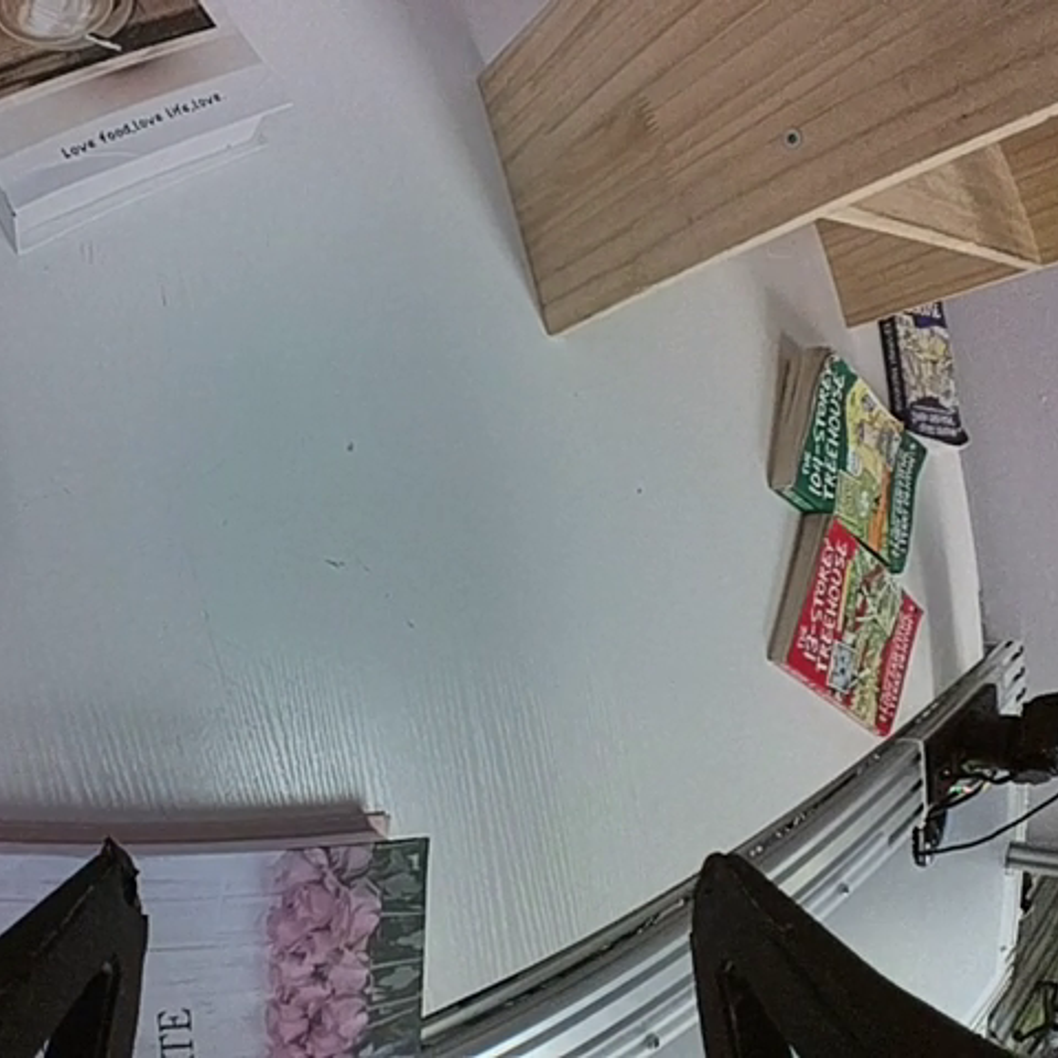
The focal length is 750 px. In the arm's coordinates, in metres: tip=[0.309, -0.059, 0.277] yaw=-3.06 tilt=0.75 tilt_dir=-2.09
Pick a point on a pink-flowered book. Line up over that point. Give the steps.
Pink-flowered book: at (285, 953)
Where the gripper would land: (154, 707)
Gap right in the picture ≈ 0.051 m
Gap up in the picture ≈ -0.115 m
Picture right, in the arm's axes = (cos(yaw), sin(yaw)) = (cos(-3.06), sin(-3.06)) = (-0.997, -0.082)
Picture up, in the arm's axes = (-sin(yaw), cos(yaw)) = (0.082, -0.997)
Move = gap right · picture right + gap up · picture up = 0.051 · (-0.997, -0.082) + (-0.115) · (0.082, -0.997) = (-0.060, 0.110) m
Goal = tip + move = (0.309, -0.059) + (-0.060, 0.110) = (0.249, 0.051) m
Length of the move = √((-0.060)² + 0.110²) = 0.125 m
Already lined up (within 0.02 m)? 0.125 ≥ 0.02, so no
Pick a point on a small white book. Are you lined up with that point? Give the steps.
Small white book: at (84, 104)
Where the gripper would land: (154, 707)
Gap right in the picture ≈ -0.069 m
Gap up in the picture ≈ 0.284 m
Picture right, in the arm's axes = (cos(yaw), sin(yaw)) = (cos(-3.06), sin(-3.06)) = (-0.997, -0.082)
Picture up, in the arm's axes = (-sin(yaw), cos(yaw)) = (0.082, -0.997)
Move = gap right · picture right + gap up · picture up = -0.069 · (-0.997, -0.082) + 0.284 · (0.082, -0.997) = (0.092, -0.277) m
Goal = tip + move = (0.309, -0.059) + (0.092, -0.277) = (0.401, -0.336) m
Length of the move = √(0.092² + (-0.277)²) = 0.292 m
Lined up (within 0.02 m)? 0.292 ≥ 0.02, so no
